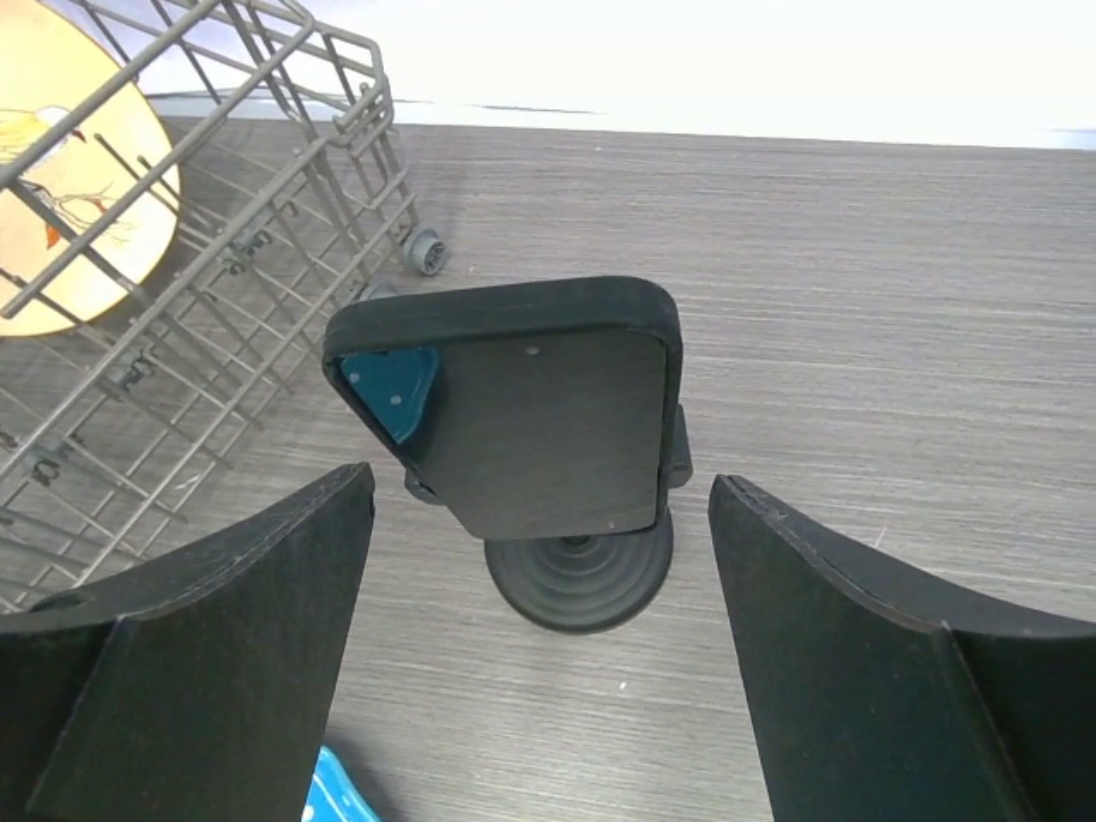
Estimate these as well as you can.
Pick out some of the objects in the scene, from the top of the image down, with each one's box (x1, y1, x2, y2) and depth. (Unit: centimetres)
1. yellow plate: [0, 0, 176, 337], 39.6 cm
2. gray dish rack: [0, 0, 447, 613], 34.8 cm
3. black phone holder: [324, 277, 692, 634], 37.6 cm
4. blue plastic object: [339, 346, 440, 444], 14.7 cm

